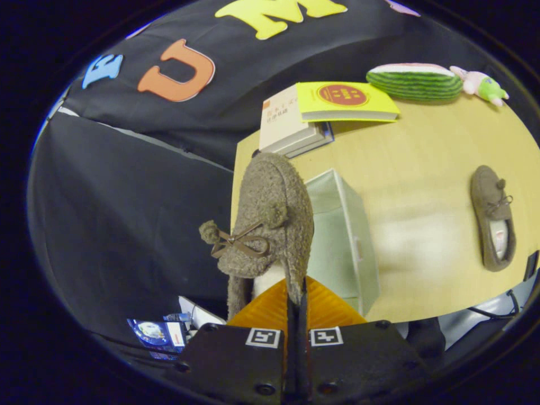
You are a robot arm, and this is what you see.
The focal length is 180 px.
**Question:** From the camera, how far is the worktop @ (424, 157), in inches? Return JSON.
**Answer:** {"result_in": 12}

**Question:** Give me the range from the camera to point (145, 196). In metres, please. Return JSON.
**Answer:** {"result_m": 0.87}

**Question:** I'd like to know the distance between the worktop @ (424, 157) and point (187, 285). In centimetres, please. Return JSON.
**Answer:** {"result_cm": 135}

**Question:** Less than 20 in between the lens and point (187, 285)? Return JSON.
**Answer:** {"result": false}

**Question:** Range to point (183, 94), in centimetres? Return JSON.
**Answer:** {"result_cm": 59}

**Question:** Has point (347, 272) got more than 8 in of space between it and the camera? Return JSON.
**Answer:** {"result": true}

